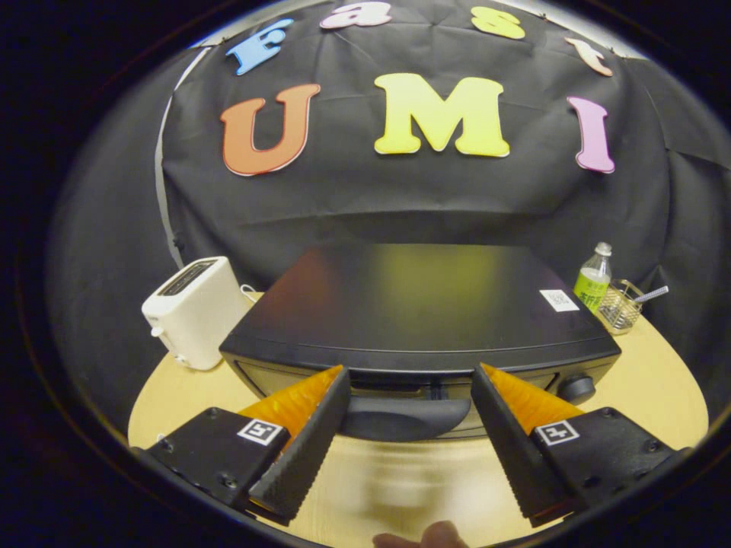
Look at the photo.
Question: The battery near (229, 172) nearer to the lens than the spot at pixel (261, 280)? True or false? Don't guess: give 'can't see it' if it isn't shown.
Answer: can't see it

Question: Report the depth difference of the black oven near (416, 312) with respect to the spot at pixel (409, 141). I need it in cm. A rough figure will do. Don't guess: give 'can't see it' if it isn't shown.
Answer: -33 cm

